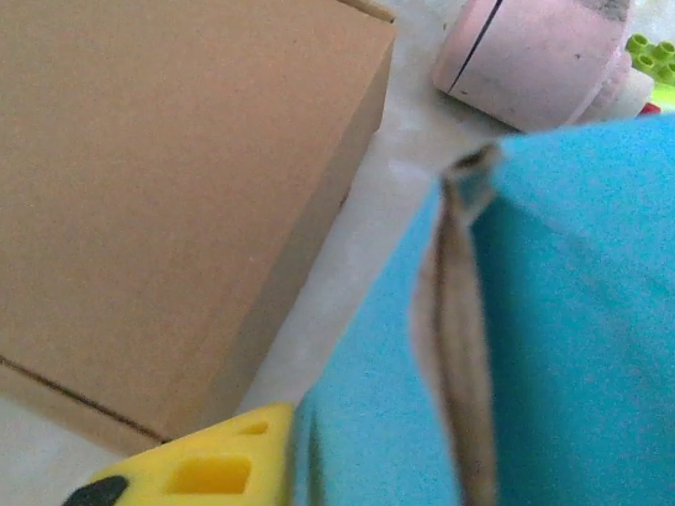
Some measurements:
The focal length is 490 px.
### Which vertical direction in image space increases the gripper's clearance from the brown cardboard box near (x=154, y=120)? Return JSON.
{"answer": "down"}

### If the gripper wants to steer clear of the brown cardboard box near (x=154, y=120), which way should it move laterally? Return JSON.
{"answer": "right"}

